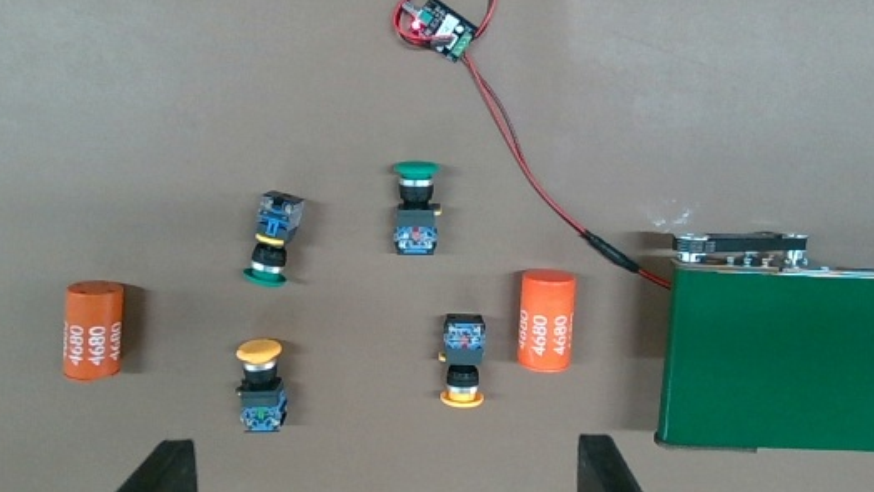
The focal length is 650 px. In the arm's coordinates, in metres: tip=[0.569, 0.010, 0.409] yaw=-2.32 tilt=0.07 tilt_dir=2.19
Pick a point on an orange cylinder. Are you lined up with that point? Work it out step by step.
Orange cylinder: at (547, 291)
Going straight down, the gripper lands at: (426, 211)
Error right in the picture ≈ 0.102 m
Error up in the picture ≈ -0.067 m
Picture right, in the arm's axes = (cos(yaw), sin(yaw)) = (cos(-2.32), sin(-2.32)) = (-0.681, -0.732)
Picture up, in the arm's axes = (-sin(yaw), cos(yaw)) = (0.732, -0.681)
Move = error right · picture right + error up · picture up = 0.102 · (-0.681, -0.732) + (-0.067) · (0.732, -0.681) = (-0.119, -0.029) m
Goal = tip + move = (0.569, 0.010) + (-0.119, -0.029) = (0.450, -0.019) m
Length of the move = √((-0.119)² + (-0.029)²) = 0.122 m
Lined up (within 0.02 m)? 0.122 ≥ 0.02, so no
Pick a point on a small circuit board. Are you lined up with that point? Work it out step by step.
Small circuit board: at (439, 24)
Going straight down, the gripper lands at: (426, 211)
Error right in the picture ≈ 0.014 m
Error up in the picture ≈ 0.157 m
Picture right, in the arm's axes = (cos(yaw), sin(yaw)) = (cos(-2.32), sin(-2.32)) = (-0.681, -0.732)
Picture up, in the arm's axes = (-sin(yaw), cos(yaw)) = (0.732, -0.681)
Move = error right · picture right + error up · picture up = 0.014 · (-0.681, -0.732) + 0.157 · (0.732, -0.681) = (0.105, -0.117) m
Goal = tip + move = (0.569, 0.010) + (0.105, -0.117) = (0.674, -0.107) m
Length of the move = √(0.105² + (-0.117)²) = 0.157 m
Lined up (within 0.02 m)? 0.157 ≥ 0.02, so no
